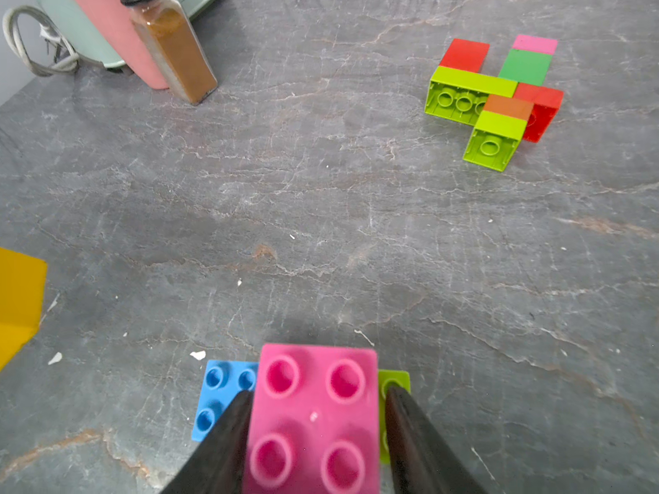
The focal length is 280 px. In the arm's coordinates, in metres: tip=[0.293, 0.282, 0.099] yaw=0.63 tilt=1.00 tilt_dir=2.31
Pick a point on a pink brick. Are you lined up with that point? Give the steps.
Pink brick: at (315, 417)
Where the gripper would land if lowered straight down: (322, 401)
Gap right in the image ≈ 0.003 m
Gap up in the image ≈ -0.005 m
Image right, in the arm's axes = (cos(yaw), sin(yaw)) = (cos(0.63), sin(0.63)) = (0.808, 0.589)
Image up, in the arm's axes = (-sin(yaw), cos(yaw)) = (-0.589, 0.808)
Move = gap right × image right + gap up × image up = 0.003 × (0.808, 0.589) + (-0.005) × (-0.589, 0.808) = (0.005, -0.002) m
New position = tip + move = (0.293, 0.282) + (0.005, -0.002) = (0.298, 0.280) m
Distance to move = √(0.005² + (-0.002)²) = 0.005 m
Lined up (within 0.02 m)? 0.005 < 0.02, so yes
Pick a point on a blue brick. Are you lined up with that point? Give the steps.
Blue brick: at (216, 396)
Where the gripper would land if lowered straight down: (322, 401)
Gap right in the image ≈ -0.053 m
Gap up in the image ≈ 0.002 m
Image right, in the arm's axes = (cos(yaw), sin(yaw)) = (cos(0.63), sin(0.63)) = (0.808, 0.589)
Image up, in the arm's axes = (-sin(yaw), cos(yaw)) = (-0.589, 0.808)
Move = gap right × image right + gap up × image up = -0.053 × (0.808, 0.589) + 0.002 × (-0.589, 0.808) = (-0.044, -0.030) m
New position = tip + move = (0.293, 0.282) + (-0.044, -0.030) = (0.249, 0.252) m
Distance to move = √((-0.044)² + (-0.030)²) = 0.053 m
Lined up (within 0.02 m)? 0.053 ≥ 0.02, so no
